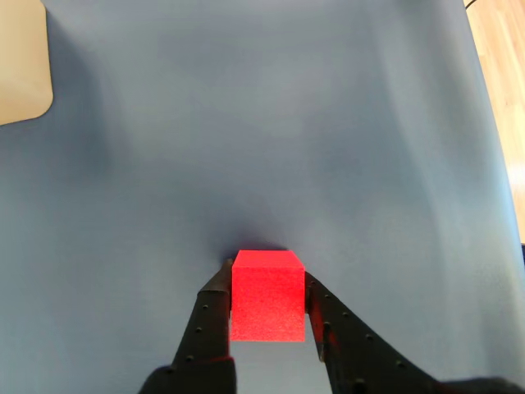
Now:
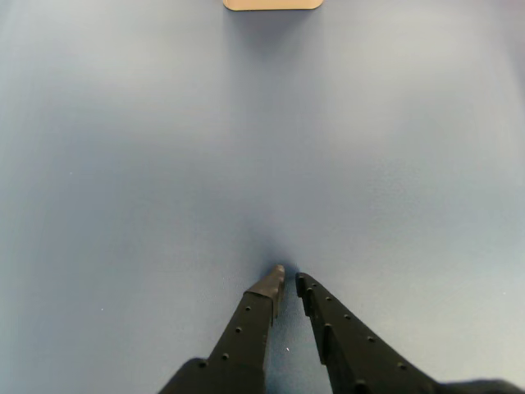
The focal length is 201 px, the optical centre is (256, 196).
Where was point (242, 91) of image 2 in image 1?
[42, 298]
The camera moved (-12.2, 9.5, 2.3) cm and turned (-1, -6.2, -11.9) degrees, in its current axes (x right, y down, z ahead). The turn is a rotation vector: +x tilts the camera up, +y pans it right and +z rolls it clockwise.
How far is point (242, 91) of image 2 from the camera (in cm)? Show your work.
In image 1: (42, 298)
Lens distortion: small
Corrected for the turn = (42, 298) rotated by (1, 6.2, 11.9) degrees = (71, 244)
Disparity in x = 71 − 242 = -171 px
Pixels from centre = 71 − 256 = -185 px
Depth = (focal length × move right − pixels from centre × move ahead) / disparity = (201 × (-12.2) − (-185) × 2.3) / (-171) = (-2452.2 − (-425.5)) / (-171) = -2026.7 / (-171) = 11.9 cm
